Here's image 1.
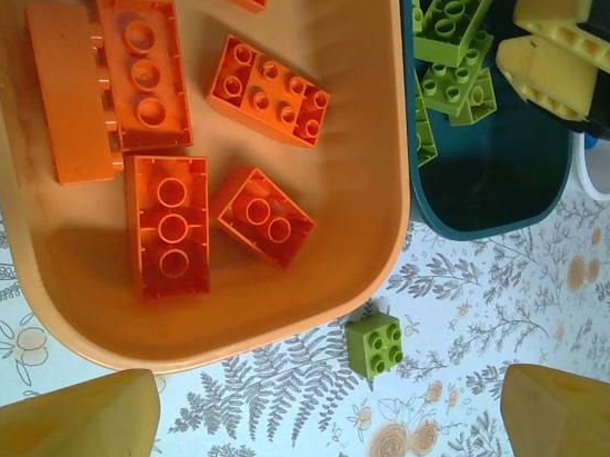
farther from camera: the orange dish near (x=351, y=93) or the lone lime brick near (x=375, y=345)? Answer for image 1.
the lone lime brick
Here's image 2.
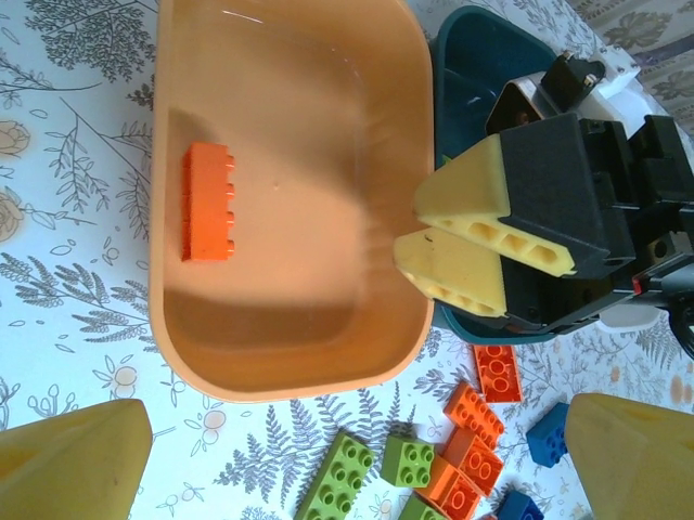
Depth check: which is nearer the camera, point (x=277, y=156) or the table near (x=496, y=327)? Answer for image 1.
point (x=277, y=156)
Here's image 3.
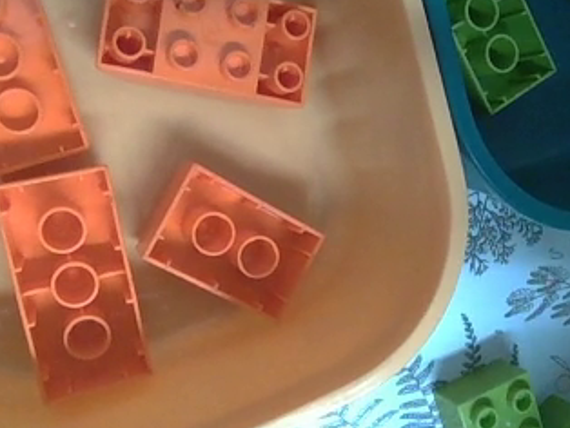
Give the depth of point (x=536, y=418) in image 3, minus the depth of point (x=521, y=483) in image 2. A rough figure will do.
-0.14 m
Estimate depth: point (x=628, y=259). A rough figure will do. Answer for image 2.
about 0.14 m
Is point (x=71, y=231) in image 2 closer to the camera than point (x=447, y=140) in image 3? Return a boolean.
false
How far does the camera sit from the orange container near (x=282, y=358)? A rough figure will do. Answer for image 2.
about 0.26 m
